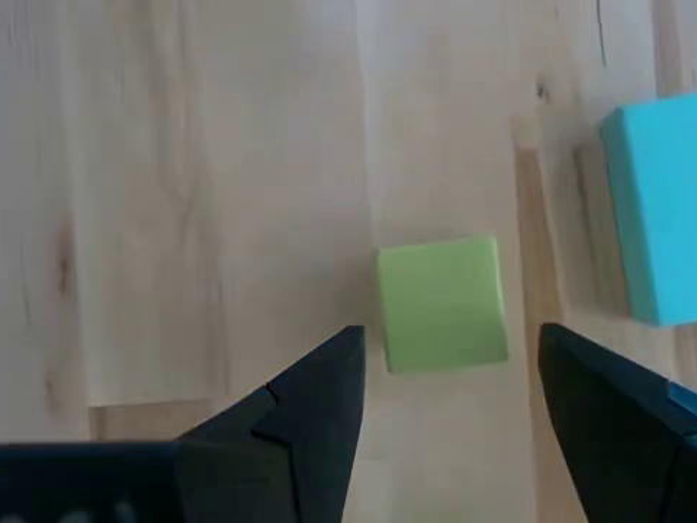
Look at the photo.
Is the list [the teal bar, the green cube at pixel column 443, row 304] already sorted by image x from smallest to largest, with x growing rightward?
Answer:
no
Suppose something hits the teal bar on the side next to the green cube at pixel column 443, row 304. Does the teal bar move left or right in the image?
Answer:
right
